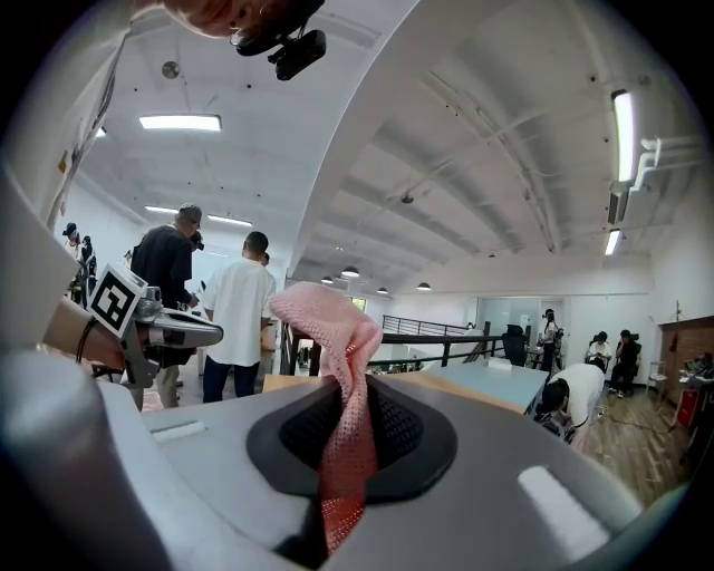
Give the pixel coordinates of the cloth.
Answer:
(334, 334)

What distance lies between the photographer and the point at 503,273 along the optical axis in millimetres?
4395

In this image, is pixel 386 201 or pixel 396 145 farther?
pixel 386 201

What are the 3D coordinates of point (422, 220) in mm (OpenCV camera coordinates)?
(1740, -1830, 4141)

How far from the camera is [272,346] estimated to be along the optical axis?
133.0cm

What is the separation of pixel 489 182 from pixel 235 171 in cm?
520.7

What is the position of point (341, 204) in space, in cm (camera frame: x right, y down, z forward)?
(-38.3, -213.6, 399.4)

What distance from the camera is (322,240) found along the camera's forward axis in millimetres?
5541

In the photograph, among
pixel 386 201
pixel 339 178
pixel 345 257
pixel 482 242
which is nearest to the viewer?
pixel 339 178

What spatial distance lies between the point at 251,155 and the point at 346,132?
3.152 meters

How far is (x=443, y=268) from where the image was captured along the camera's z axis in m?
6.452

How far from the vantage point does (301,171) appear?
2945 millimetres

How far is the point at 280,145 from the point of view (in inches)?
90.47

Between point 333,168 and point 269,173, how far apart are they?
3.037 m

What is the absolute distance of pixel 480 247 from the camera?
4.840 metres

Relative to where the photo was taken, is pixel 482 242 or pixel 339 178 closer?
pixel 339 178

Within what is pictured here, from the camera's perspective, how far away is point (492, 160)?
181.0 cm

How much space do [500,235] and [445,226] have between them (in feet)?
5.028
